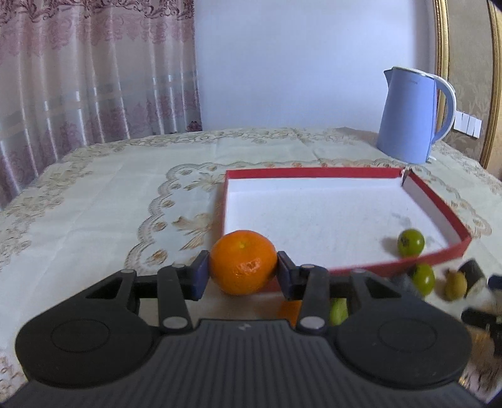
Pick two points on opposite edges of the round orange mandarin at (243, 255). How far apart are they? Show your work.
Real size ≈ 4.0 cm
Endpoints: (243, 230), (243, 295)
Size in the image = 295 − 230 = 65 px
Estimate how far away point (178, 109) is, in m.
1.222
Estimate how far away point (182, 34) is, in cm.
103.5
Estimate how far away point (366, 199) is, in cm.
32.6
